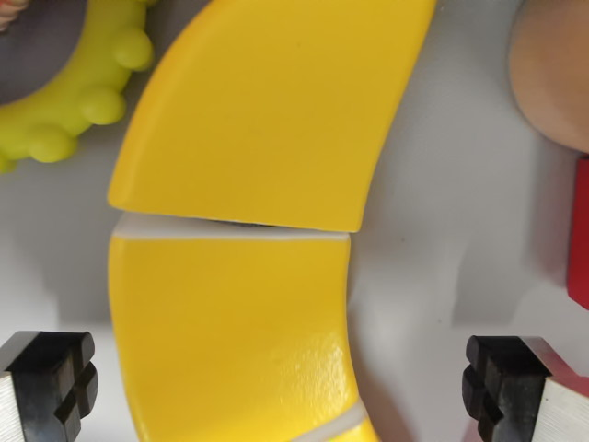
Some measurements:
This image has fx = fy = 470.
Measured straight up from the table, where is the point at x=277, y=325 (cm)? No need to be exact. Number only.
3

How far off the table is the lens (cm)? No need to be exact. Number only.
10

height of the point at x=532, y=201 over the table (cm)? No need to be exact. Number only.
0

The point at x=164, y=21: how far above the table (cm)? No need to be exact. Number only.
0

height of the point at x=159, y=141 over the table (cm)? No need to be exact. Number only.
4

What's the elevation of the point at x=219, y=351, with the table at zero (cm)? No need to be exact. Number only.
3

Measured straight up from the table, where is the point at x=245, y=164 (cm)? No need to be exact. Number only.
3

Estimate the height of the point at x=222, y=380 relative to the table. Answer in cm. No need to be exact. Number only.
3

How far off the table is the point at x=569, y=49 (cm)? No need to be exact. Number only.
2

